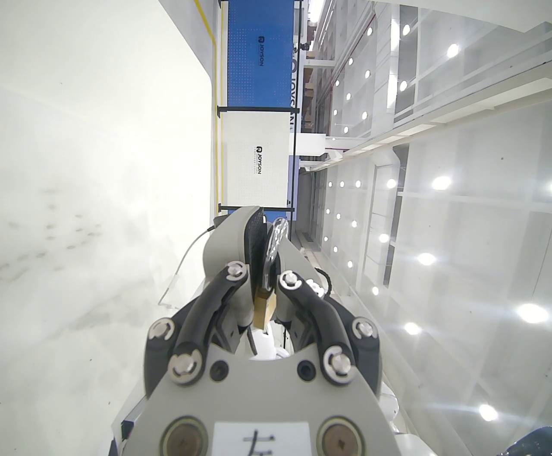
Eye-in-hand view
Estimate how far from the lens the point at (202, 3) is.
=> I'd say 1.86 m.
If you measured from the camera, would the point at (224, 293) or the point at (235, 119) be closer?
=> the point at (224, 293)
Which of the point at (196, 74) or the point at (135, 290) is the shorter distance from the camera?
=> That would be the point at (135, 290).
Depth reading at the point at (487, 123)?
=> The camera is 2.97 m from the point at (487, 123).
